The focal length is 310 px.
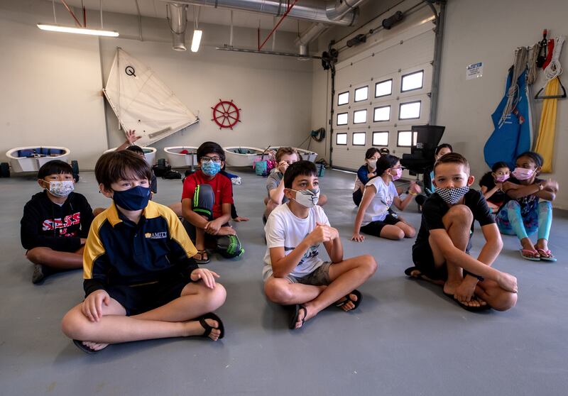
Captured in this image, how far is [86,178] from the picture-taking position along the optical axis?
6.63 meters

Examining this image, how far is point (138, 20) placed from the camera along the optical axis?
8.22 m

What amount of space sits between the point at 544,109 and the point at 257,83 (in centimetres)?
737

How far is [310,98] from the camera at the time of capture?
33.6ft

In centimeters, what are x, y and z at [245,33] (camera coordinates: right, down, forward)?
(-114, -483, 908)

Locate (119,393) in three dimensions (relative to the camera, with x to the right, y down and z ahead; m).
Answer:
(-0.54, 0.64, 1.01)

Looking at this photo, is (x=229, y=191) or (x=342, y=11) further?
(x=342, y=11)

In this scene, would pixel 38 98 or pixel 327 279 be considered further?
pixel 38 98

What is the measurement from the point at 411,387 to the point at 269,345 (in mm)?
538

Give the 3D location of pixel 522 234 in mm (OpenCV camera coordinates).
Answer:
(1814, 278, 2354)

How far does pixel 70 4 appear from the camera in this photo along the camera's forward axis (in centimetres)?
751

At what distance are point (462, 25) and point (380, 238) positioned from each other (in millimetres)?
4423

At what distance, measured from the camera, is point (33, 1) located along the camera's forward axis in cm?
716

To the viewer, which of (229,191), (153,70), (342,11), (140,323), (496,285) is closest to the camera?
(140,323)

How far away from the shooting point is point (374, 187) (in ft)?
8.60

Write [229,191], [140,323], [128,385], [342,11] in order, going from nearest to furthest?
[128,385], [140,323], [229,191], [342,11]

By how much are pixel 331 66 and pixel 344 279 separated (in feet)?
28.2

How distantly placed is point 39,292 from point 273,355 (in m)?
1.40

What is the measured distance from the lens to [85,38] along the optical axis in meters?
7.68

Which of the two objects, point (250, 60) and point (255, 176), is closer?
point (255, 176)

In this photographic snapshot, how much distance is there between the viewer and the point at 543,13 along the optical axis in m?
3.93

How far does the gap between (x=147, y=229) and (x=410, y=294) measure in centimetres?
140

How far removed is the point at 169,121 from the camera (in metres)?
8.59
